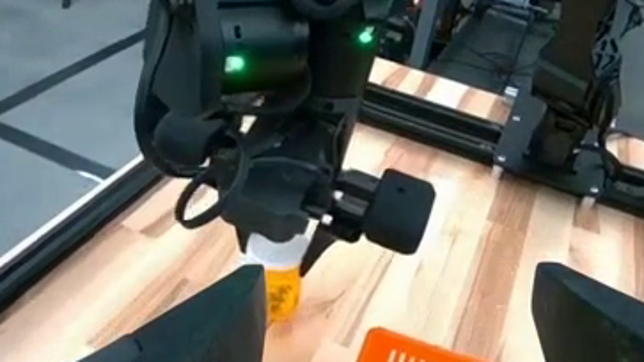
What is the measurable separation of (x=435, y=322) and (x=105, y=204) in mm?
312

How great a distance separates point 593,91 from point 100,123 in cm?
188.2

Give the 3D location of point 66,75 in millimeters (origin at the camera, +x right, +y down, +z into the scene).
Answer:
(-1016, -421, 2350)

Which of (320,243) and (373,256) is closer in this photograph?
(320,243)

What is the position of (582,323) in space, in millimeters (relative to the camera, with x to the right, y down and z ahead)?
(40, 22, 85)

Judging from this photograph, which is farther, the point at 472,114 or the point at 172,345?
the point at 472,114

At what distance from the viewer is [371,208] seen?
35.8 centimetres

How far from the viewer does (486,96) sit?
809mm

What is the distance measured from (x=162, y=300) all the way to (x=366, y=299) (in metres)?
0.17

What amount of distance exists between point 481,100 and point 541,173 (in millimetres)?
186

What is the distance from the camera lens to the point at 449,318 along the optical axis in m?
0.48

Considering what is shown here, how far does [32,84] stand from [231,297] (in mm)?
2472

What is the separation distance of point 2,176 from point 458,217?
166.7 centimetres

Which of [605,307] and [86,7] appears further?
[86,7]

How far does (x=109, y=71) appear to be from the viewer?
241.7cm

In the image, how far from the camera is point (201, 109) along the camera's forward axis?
271mm

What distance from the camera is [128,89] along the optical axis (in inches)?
91.22

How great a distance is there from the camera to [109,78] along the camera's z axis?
236.4 cm

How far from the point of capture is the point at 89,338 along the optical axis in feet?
1.42

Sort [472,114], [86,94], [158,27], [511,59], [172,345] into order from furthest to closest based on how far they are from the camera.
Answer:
[511,59] → [86,94] → [472,114] → [158,27] → [172,345]

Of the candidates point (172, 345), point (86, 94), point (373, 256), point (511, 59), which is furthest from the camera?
point (511, 59)

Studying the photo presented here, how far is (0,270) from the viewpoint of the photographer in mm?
455

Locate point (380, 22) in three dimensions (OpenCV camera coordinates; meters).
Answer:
(0.032, -0.086, 0.313)
